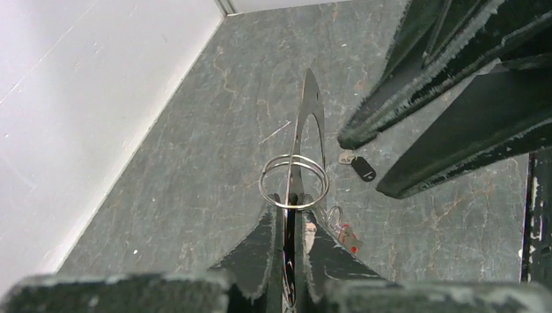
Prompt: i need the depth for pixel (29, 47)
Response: 65.0 centimetres

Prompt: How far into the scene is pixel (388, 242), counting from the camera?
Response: 47.8 centimetres

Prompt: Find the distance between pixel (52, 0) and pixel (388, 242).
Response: 68.0 centimetres

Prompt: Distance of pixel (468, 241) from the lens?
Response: 43.9 centimetres

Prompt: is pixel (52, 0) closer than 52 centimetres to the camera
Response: no

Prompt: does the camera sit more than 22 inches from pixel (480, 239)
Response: no

